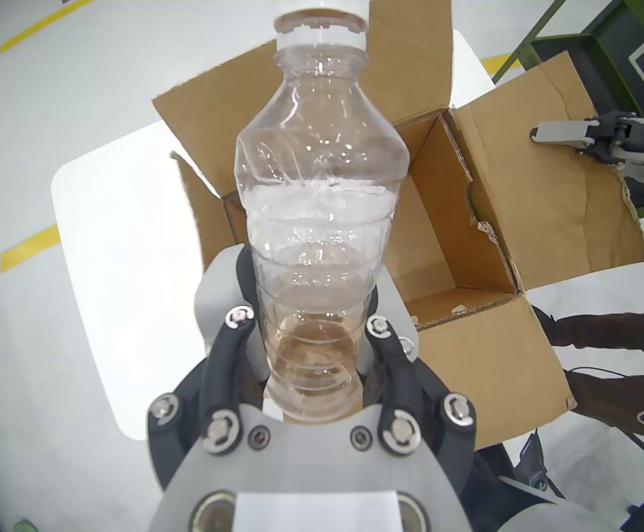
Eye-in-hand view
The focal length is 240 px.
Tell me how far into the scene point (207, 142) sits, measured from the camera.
I'd say 27.9 cm.
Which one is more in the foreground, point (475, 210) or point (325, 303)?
Point (325, 303).
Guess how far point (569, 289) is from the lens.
About 103.0 cm.
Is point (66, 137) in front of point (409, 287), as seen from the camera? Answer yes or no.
no
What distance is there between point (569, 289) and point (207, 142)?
I'd say 153.2 cm.
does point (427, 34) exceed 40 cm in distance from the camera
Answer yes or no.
no
